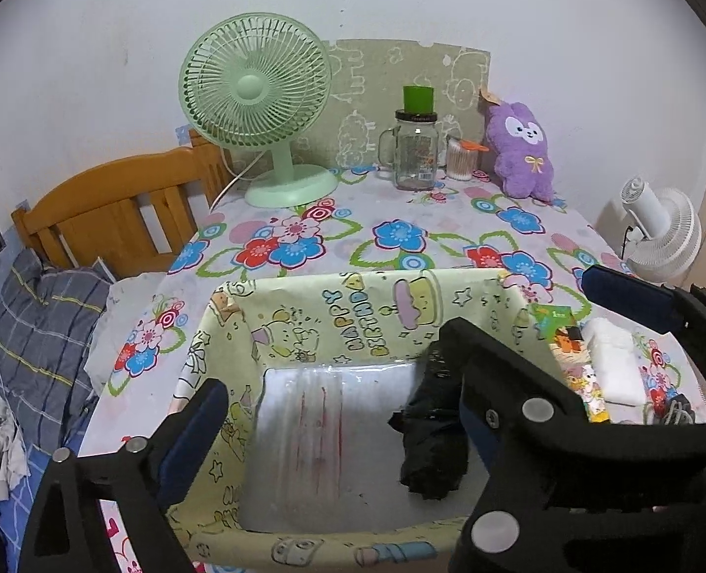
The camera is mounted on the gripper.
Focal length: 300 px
[request] Looking at this photo, what's the depth of the point at (337,221)?
1. 437 millimeters 2. 770 millimeters
[reply] 1
[request] Distance of the point at (114,410) from the lens?
1. 418 millimeters 2. 205 millimeters 3. 100 millimeters 4. 49 millimeters
[reply] 2
[request] Would you say the point at (380,49) or the point at (512,366) is farther from the camera?
1. the point at (380,49) 2. the point at (512,366)
[reply] 1
